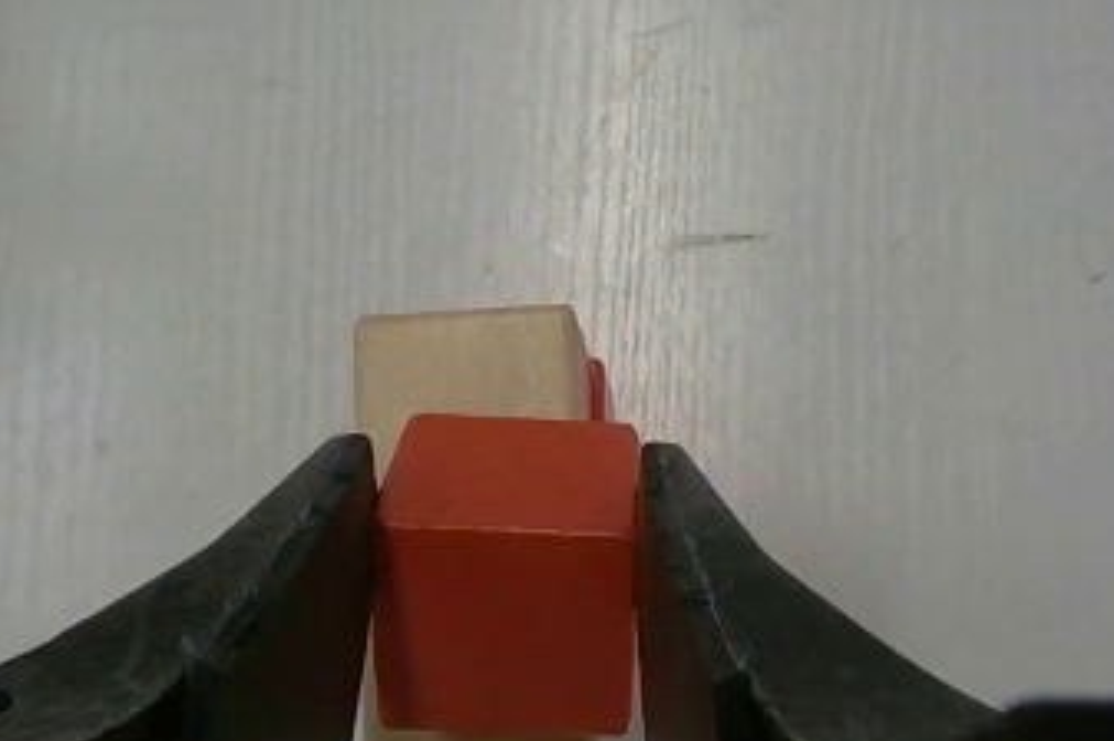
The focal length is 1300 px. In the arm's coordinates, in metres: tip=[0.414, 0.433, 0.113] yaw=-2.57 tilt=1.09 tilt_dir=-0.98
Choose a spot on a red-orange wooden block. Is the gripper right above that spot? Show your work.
Red-orange wooden block: pixel (507, 514)
Going straight down, the gripper lands at: (503, 471)
Error right in the picture ≈ 0.000 m
Error up in the picture ≈ -0.005 m
Picture right, in the arm's axes = (cos(yaw), sin(yaw)) = (cos(-2.57), sin(-2.57)) = (-0.841, -0.541)
Picture up, in the arm's axes = (-sin(yaw), cos(yaw)) = (0.541, -0.841)
Move = error right · picture right + error up · picture up = 0.000 · (-0.841, -0.541) + (-0.005) · (0.541, -0.841) = (-0.003, 0.004) m
Goal = tip + move = (0.414, 0.433) + (-0.003, 0.004) = (0.411, 0.437) m
Length of the move = √((-0.003)² + 0.004²) = 0.005 m
Lined up (within 0.02 m)? 0.005 < 0.02, so yes
